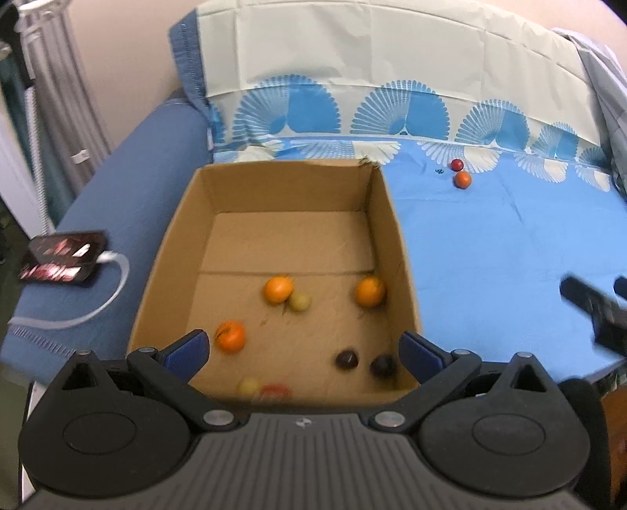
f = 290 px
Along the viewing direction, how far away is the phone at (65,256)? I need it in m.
Approx. 0.268m
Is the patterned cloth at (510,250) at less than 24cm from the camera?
No
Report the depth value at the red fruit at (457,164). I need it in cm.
Approx. 60.5cm
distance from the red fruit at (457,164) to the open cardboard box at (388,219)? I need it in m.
Approx. 0.391m
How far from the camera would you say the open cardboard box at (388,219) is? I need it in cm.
Approx. 36.9cm
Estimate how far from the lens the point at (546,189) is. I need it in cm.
Approx. 57.0cm
